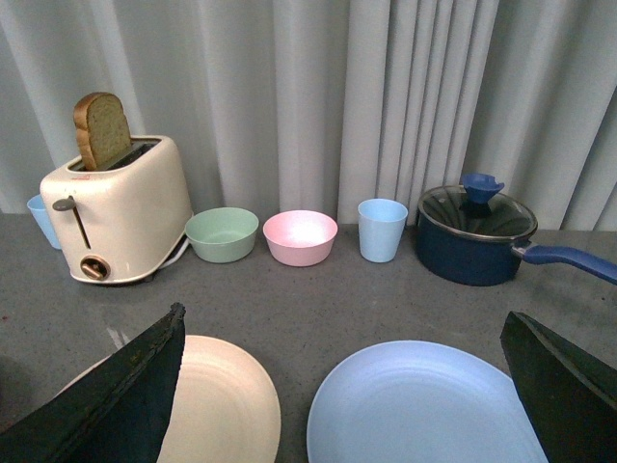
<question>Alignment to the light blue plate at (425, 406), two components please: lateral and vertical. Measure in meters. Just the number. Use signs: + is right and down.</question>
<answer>0.108, 0.269</answer>
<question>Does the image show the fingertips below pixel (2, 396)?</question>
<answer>no</answer>
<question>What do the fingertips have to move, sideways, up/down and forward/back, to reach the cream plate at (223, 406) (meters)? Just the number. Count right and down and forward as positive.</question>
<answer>-0.093, 0.264, 0.165</answer>
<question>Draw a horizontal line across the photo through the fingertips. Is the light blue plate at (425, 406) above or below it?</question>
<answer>below</answer>
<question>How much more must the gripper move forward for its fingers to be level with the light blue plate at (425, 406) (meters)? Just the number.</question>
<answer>0.170</answer>
